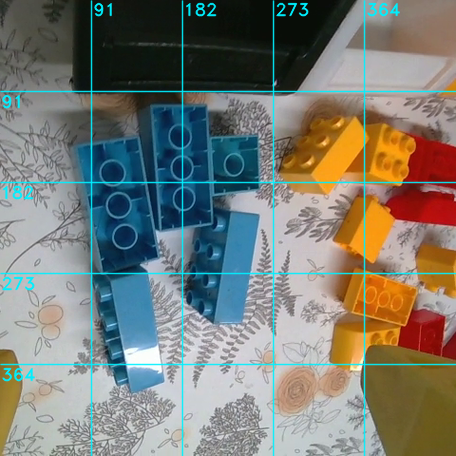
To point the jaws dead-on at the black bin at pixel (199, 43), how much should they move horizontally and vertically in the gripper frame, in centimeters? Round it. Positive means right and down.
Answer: [0, -7]
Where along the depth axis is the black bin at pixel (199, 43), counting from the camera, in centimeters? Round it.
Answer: 16
